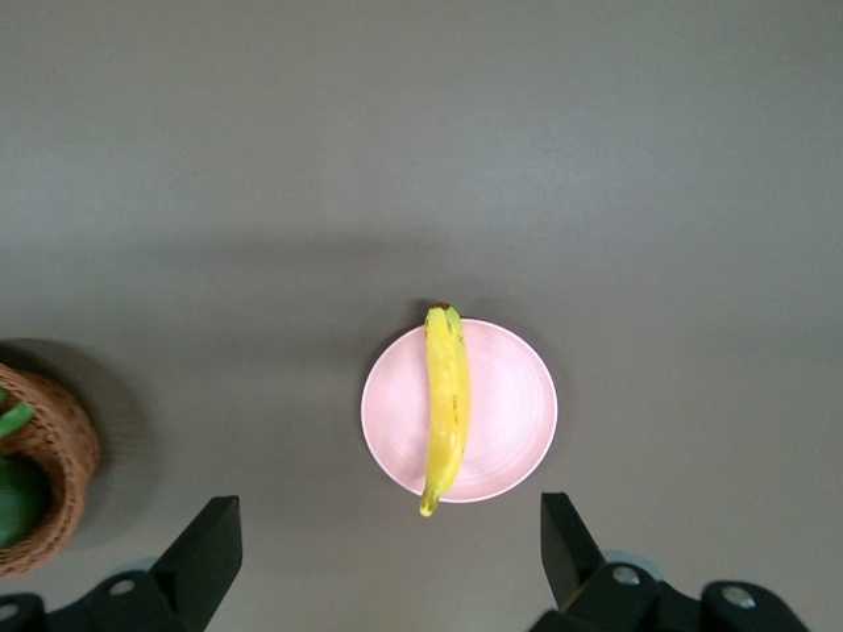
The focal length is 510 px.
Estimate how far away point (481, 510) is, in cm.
55.8
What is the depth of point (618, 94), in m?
0.465
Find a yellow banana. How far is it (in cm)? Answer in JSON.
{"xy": [449, 381], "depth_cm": 48.1}
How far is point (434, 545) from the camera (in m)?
0.569
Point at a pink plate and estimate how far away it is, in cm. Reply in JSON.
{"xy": [514, 394], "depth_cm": 52.1}
